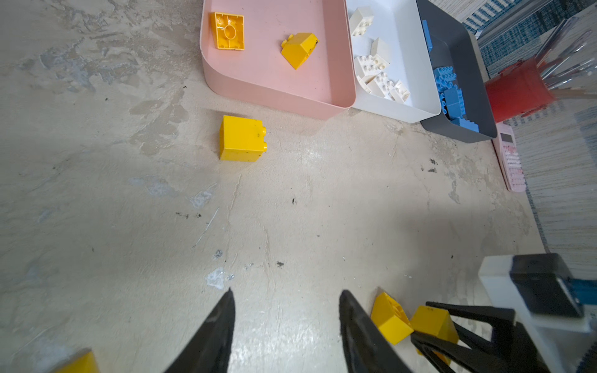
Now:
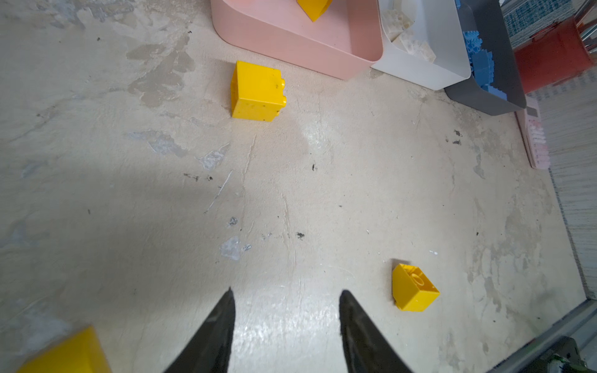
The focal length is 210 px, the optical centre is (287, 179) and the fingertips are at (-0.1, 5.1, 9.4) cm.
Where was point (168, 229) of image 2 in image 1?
[160, 262]
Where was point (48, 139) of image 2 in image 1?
[61, 188]
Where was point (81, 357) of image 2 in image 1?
out of view
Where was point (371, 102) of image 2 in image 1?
[349, 137]
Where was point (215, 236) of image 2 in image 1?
[202, 267]
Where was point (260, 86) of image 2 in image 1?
[243, 136]
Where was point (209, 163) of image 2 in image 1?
[199, 202]
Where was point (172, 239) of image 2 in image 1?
[164, 272]
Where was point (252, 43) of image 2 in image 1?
[238, 94]
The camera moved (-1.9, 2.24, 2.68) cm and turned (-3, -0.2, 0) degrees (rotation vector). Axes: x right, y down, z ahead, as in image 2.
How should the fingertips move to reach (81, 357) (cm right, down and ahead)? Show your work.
Match in image 1: out of view, so can't triangulate
Depth ≈ 11.2 cm
Right of the camera ≈ -11.0 cm
Down from the camera ≈ 9.0 cm
Offset = (right, down, depth) - fingertips = (-11.0, 9.0, 11.2) - (-0.1, 5.1, 9.4) = (-10.9, 3.9, 1.8) cm
Would closing now pinch that exact spot? no
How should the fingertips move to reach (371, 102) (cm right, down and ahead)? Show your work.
Match in image 1: (349, 137)
Lens distortion: small
With the camera's turn undone = (349, 137) rotated by (3, 0.2, 0) degrees = (351, 125)
Shift in y = 125 - 102 = 23 px
Pixels from centre = 125 - 179 = -54 px
Depth = (focal length × move down - pixels from centre × move ahead) / shift = (210 × 2.24 - (-54) × 2.68) / 23 = (470.4 - (-144.72)) / 23 = 615.12 / 23 = 26.7 cm
Right of the camera ≈ 10.8 cm
Down from the camera ≈ -9.3 cm
Offset = (right, down, depth) - fingertips = (10.8, -9.3, 26.7) - (-0.1, 5.1, 9.4) = (10.9, -14.4, 17.3) cm
Would closing now pinch that exact spot? no
